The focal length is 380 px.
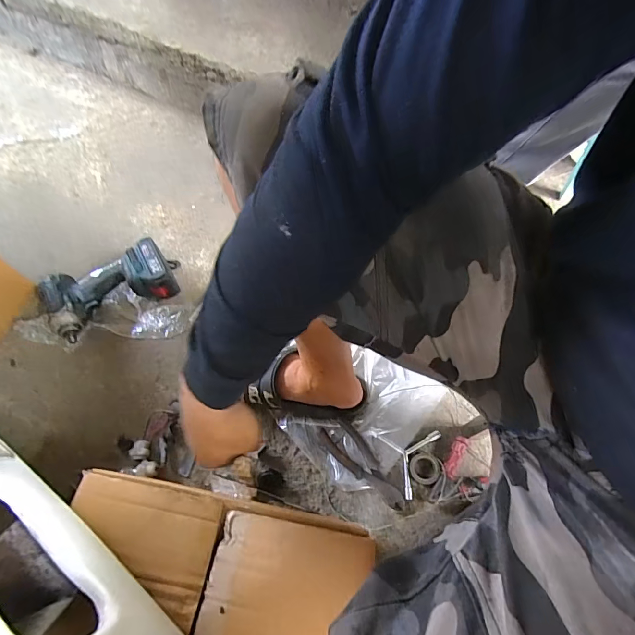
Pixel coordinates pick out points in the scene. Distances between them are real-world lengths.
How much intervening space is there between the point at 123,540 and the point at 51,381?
41.0 cm

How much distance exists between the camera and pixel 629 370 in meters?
0.208

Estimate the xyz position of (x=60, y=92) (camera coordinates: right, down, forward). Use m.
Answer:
(-0.739, -0.646, 1.086)

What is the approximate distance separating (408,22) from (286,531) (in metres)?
0.451

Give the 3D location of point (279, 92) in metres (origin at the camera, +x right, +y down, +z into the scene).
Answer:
(-0.030, -0.178, 0.299)

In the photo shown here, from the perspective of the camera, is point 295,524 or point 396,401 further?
point 396,401

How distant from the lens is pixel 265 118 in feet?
0.971

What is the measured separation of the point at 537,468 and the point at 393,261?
0.653 ft

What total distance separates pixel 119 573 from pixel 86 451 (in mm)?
328

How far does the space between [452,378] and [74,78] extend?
1373 mm

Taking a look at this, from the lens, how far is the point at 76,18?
1020mm

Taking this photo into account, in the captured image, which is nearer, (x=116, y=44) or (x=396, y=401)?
(x=396, y=401)

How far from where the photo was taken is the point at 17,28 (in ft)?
3.885

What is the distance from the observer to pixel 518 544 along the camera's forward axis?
25.2 centimetres

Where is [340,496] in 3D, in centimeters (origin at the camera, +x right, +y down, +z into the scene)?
(3.8, 29.0, 61.1)

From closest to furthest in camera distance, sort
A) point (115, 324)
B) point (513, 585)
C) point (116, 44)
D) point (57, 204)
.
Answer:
point (513, 585)
point (115, 324)
point (57, 204)
point (116, 44)

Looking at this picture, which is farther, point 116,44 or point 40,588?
point 116,44

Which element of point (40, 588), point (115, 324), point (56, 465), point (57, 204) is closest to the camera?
point (40, 588)

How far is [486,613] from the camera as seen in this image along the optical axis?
0.718ft

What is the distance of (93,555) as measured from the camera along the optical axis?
37.3 cm

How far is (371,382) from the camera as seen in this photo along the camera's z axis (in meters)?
0.676

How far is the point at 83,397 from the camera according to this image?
0.684 meters

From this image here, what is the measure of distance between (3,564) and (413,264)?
0.495m
